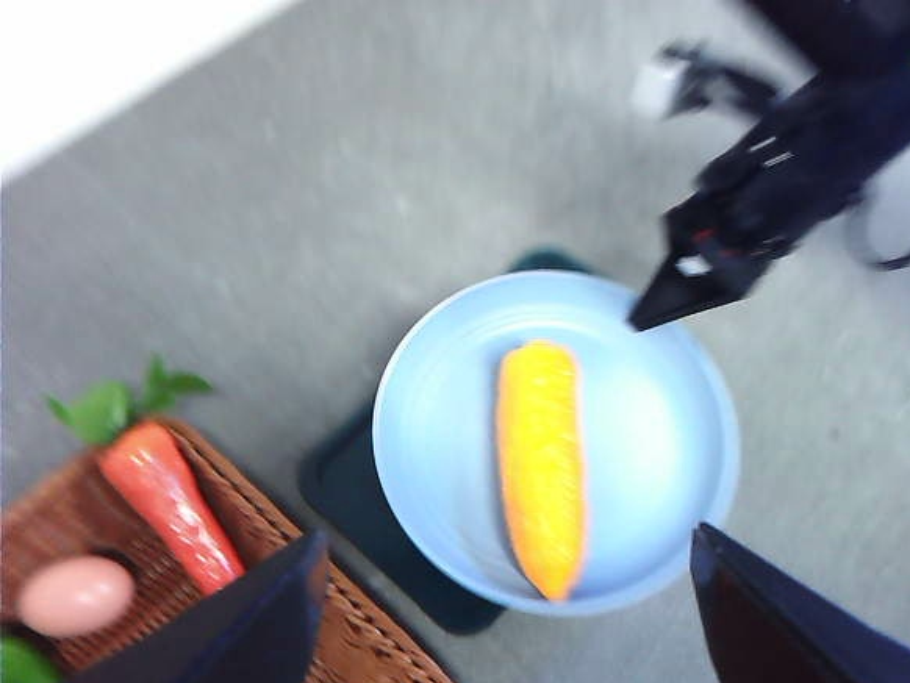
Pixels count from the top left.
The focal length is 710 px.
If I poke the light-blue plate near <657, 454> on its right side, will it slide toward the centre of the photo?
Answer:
yes
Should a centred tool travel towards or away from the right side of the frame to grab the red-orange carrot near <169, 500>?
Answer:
away from
